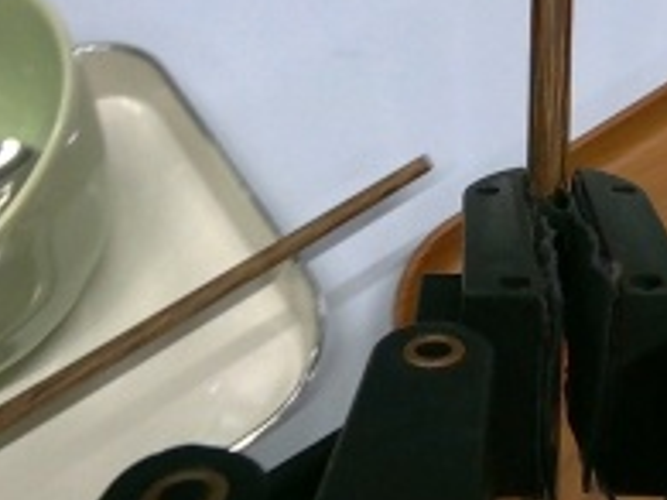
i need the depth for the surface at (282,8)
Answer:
approximately 277 millimetres
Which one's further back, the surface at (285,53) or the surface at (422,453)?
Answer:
the surface at (285,53)
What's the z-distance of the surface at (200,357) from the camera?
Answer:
approximately 213 millimetres
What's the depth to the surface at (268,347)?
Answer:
approximately 210 millimetres
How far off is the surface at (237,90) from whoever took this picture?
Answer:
approximately 260 millimetres
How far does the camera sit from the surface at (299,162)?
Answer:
approximately 241 millimetres
